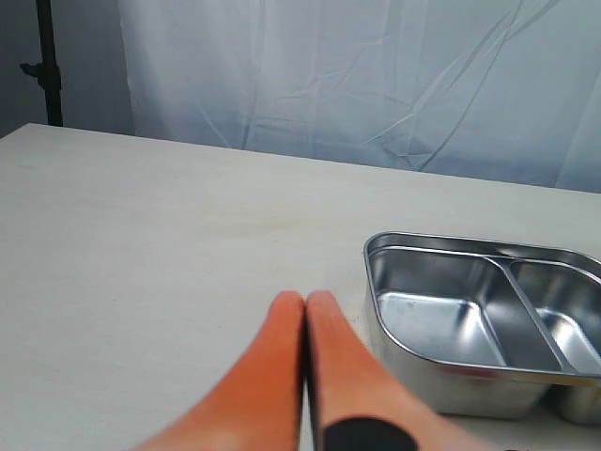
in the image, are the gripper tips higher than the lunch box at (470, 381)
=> yes
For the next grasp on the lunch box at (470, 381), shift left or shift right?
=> right
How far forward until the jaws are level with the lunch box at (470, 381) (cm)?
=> 14
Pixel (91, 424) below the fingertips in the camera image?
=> yes
